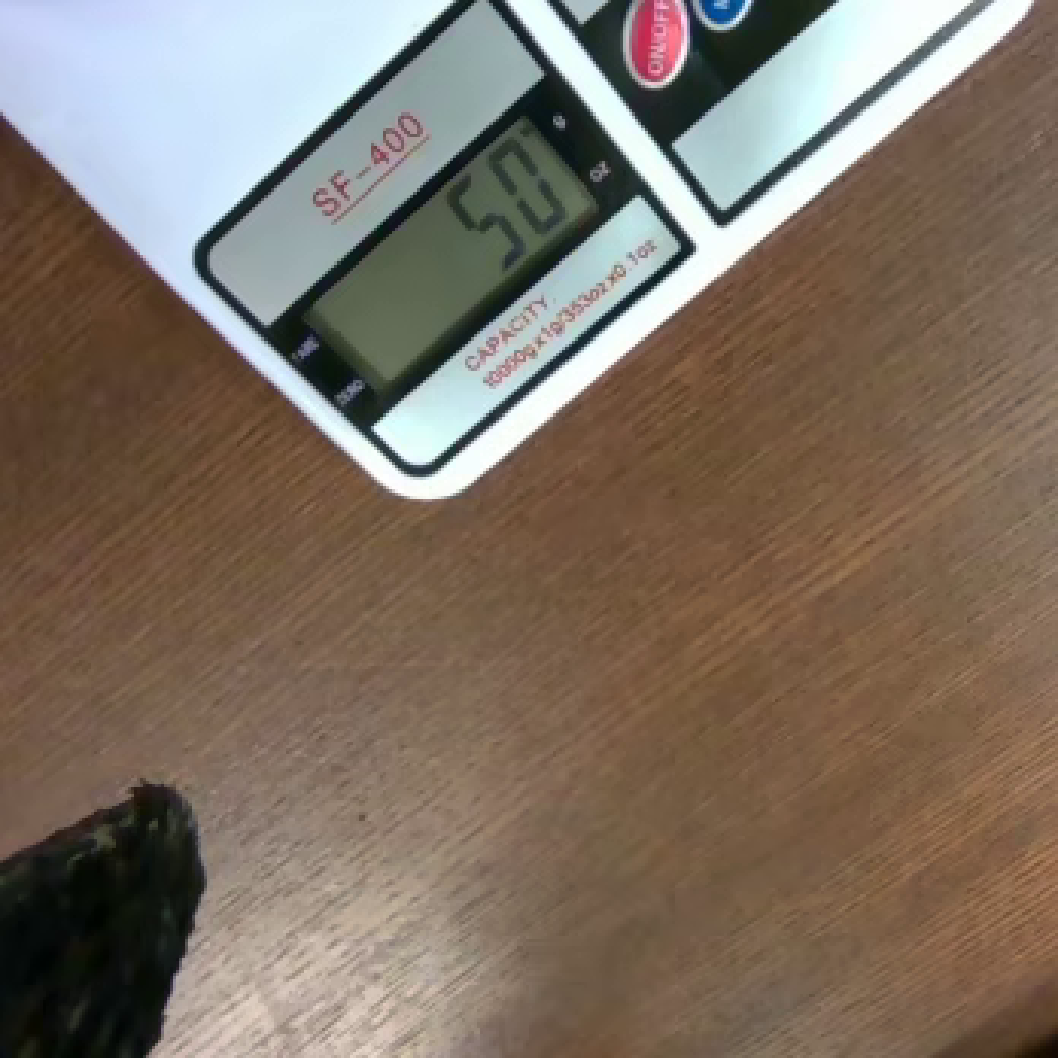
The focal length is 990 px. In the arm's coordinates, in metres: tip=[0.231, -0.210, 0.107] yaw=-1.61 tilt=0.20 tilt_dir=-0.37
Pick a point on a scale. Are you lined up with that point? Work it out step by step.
Scale: at (436, 162)
Spot straight below the gripper: (636, 523)
Gap right in the image ≈ -0.035 m
Gap up in the image ≈ 0.070 m
Image right, in the arm's axes = (cos(yaw), sin(yaw)) = (cos(-1.61), sin(-1.61)) = (-0.039, -0.999)
Image up, in the arm's axes = (-sin(yaw), cos(yaw)) = (0.999, -0.039)
Move = gap right × image right + gap up × image up = -0.035 × (-0.039, -0.999) + 0.070 × (0.999, -0.039) = (0.071, 0.032) m
New position = tip + move = (0.231, -0.210) + (0.071, 0.032) = (0.302, -0.178) m
Length of the move = √(0.071² + 0.032²) = 0.078 m
Lined up (within 0.02 m)? 0.078 ≥ 0.02, so no
